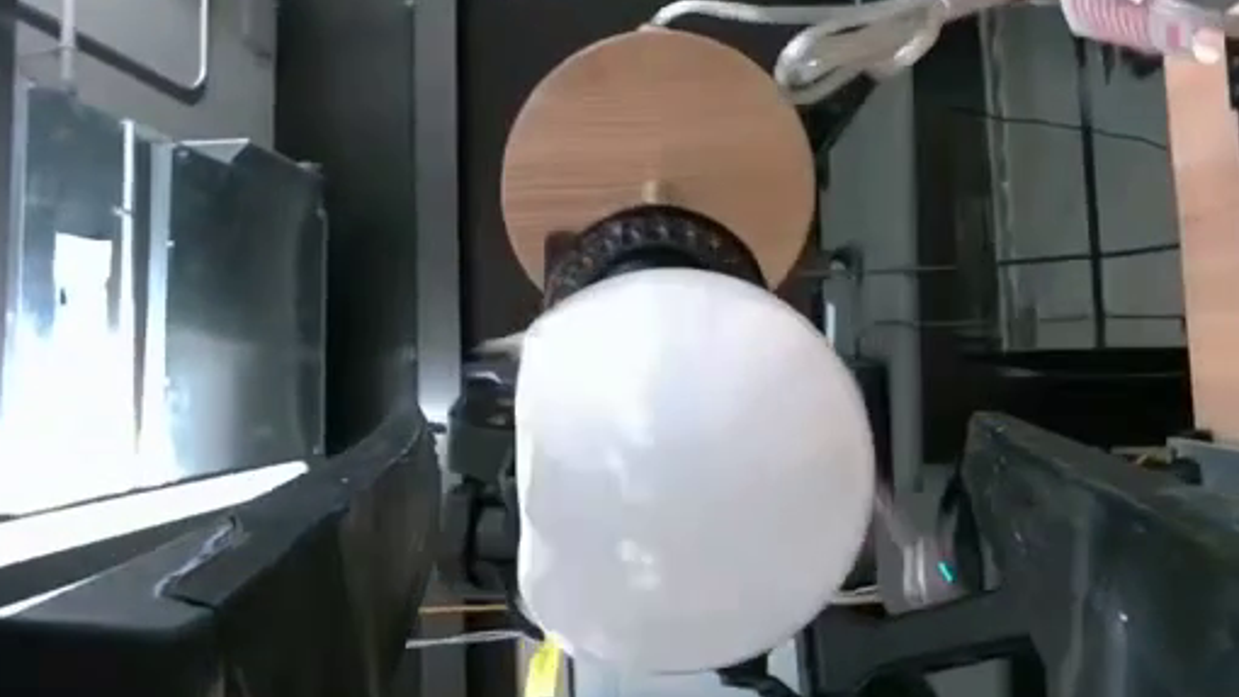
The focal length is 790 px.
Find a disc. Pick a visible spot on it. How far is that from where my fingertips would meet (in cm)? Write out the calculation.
Where the fingertips would meet: pixel (714, 448), depth: about 10.9 cm
Disc: pixel (659, 134), depth: about 34.6 cm
Forward = object depth - fingertip depth = 34.6 - 10.9 = 23.7 cm
Right of the fingertips: about -0.1 cm
Down from the fingertips: about -9.7 cm
Distance = sqrt(forward^2 + right^2 + down^2) = sqrt(23.7^2 + (-0.1)^2 + (-9.7)^2) = 25.6 cm
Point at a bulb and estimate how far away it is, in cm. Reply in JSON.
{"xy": [691, 467], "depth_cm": 11.7}
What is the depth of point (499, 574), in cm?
42.7
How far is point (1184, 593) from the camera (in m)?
0.069
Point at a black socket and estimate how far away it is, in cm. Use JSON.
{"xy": [659, 251], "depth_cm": 33.8}
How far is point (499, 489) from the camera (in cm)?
43.9
